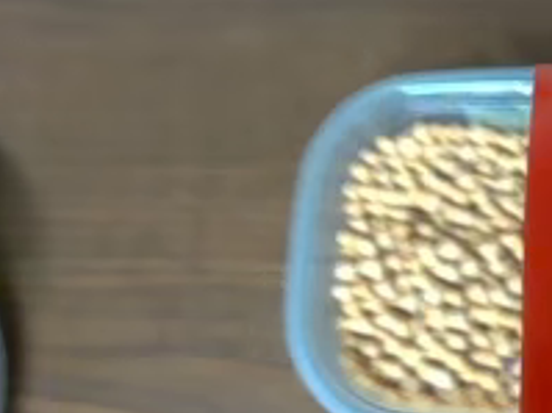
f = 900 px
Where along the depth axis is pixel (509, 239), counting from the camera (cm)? 28.2 cm
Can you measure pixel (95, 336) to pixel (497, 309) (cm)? 17.4 cm
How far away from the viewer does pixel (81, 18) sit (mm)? 420 mm
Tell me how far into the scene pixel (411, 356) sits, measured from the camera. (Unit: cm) 27.9 cm
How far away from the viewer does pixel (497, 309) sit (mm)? 276 mm
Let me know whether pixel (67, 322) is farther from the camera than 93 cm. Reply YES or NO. NO
